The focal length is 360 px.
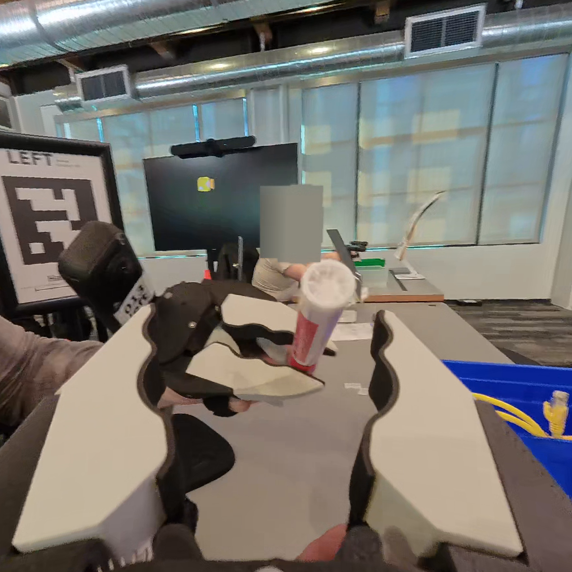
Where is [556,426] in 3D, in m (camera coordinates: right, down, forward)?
(0.246, 0.133, 0.326)

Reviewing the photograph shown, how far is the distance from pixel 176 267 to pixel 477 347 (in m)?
4.30

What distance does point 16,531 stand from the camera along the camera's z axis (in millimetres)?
52

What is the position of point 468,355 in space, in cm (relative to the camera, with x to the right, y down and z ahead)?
(51.2, 21.4, 103.4)

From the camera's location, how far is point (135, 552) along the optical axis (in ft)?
0.20

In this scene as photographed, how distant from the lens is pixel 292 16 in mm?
4094

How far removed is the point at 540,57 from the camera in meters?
4.65

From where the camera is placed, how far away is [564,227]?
4.69m

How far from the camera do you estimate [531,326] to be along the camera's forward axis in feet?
12.33

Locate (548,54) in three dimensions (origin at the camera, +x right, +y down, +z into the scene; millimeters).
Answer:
(2855, -2428, 4631)

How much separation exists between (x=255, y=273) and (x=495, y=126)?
13.013 feet

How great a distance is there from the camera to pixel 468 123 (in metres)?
4.83

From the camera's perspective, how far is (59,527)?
0.05 meters

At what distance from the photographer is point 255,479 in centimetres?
42.0
